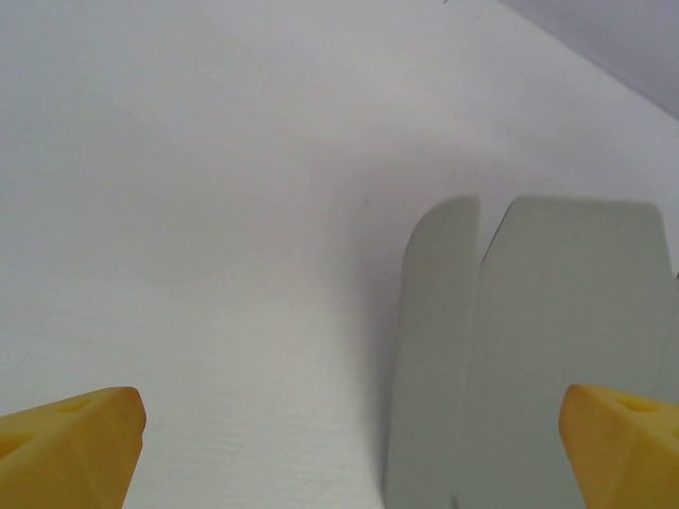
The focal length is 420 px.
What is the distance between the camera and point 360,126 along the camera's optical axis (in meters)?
0.316

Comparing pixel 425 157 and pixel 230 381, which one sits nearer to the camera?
pixel 230 381

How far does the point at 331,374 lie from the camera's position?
0.823 feet

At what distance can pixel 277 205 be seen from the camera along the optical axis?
0.266m

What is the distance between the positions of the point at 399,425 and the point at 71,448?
0.189 m

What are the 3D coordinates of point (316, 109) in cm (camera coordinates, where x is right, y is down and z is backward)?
(-1.4, -10.5, -30.2)

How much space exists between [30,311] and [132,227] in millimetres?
61

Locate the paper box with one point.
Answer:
(552, 350)

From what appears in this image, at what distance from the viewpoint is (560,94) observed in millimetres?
463

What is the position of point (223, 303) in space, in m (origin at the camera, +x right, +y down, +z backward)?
(-0.063, 0.028, -0.234)

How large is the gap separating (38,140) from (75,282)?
0.078m

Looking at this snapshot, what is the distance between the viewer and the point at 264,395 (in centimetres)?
23.0

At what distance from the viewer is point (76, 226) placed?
0.692 ft

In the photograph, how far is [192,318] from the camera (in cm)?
22.4

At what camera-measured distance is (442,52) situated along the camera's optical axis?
1.273 feet

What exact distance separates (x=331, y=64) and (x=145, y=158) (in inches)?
6.45

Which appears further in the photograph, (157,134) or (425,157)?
(425,157)

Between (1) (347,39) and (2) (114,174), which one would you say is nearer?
(2) (114,174)
